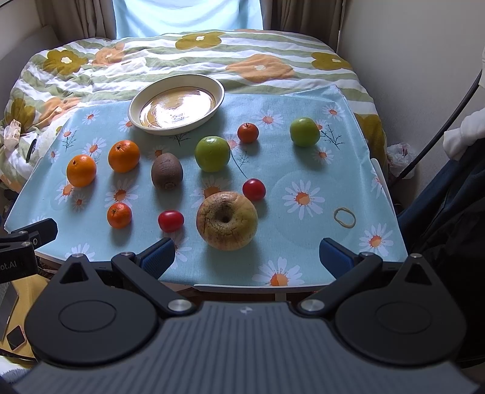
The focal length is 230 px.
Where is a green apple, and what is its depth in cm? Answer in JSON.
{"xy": [212, 154], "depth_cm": 32.3}
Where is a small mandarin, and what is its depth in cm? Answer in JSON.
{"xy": [248, 132], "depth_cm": 37.3}
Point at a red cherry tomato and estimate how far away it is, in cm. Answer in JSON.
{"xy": [254, 189], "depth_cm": 31.3}
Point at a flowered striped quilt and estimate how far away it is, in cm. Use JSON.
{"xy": [152, 61], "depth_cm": 93.5}
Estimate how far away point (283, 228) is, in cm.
30.5
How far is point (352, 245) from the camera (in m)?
0.288
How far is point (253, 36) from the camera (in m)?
1.070
